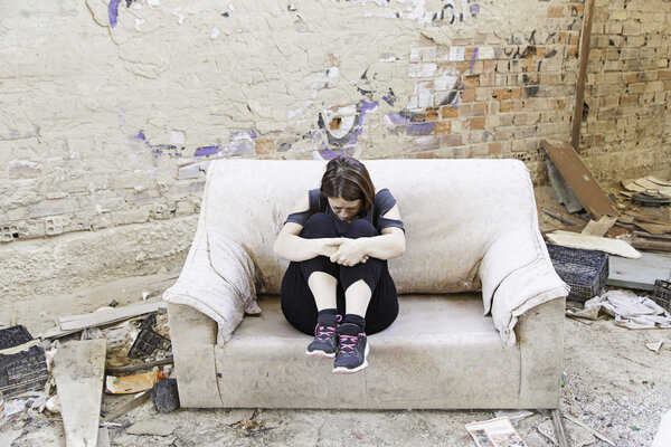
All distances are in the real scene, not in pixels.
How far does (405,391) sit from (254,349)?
0.70 meters

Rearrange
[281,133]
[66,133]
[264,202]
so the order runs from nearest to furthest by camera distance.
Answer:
[264,202] → [66,133] → [281,133]

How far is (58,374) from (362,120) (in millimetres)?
2852

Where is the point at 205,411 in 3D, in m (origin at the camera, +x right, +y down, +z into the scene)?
(-0.61, 0.88, 2.62)

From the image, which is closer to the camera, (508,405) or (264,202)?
(508,405)

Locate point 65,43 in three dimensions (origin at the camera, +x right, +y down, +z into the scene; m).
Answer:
(-1.65, -1.11, 3.44)

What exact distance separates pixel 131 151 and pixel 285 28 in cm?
140

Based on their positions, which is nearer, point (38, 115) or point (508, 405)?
point (508, 405)

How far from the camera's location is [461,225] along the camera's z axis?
116 inches

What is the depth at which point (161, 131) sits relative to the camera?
151 inches

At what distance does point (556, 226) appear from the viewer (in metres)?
5.21

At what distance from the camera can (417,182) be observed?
300 centimetres

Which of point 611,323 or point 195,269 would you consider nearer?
point 195,269

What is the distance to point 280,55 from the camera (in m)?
4.10

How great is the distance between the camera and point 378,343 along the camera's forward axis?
2.47m

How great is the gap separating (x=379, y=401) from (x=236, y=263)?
0.96 meters

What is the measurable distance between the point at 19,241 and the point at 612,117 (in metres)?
5.92

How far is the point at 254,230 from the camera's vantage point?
9.66 ft

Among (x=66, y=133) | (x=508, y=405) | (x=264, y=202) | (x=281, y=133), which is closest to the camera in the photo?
(x=508, y=405)

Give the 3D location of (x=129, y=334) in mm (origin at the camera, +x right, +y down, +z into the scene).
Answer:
(-1217, 656, 3316)

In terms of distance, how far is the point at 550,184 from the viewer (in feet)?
18.7

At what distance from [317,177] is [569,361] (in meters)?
1.67

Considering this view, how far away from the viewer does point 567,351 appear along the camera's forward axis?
10.2ft
